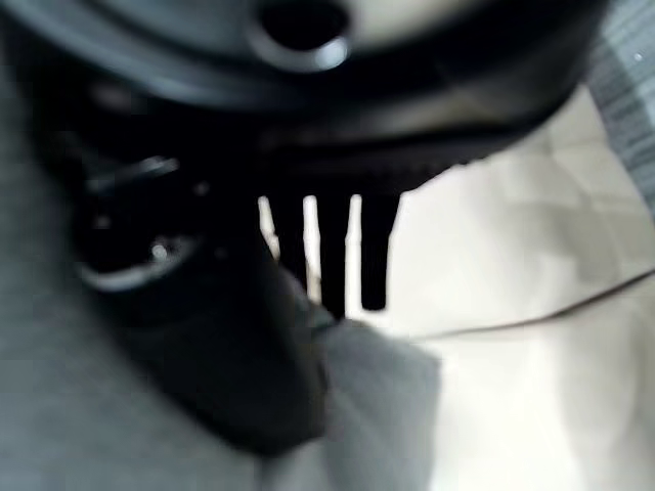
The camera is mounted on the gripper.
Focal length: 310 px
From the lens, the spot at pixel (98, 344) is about six centimetres away.
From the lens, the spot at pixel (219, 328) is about seven centimetres away.
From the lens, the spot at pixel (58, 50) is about four centimetres away.
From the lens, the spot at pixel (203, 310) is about seven centimetres away.
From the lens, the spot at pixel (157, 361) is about seven centimetres away.
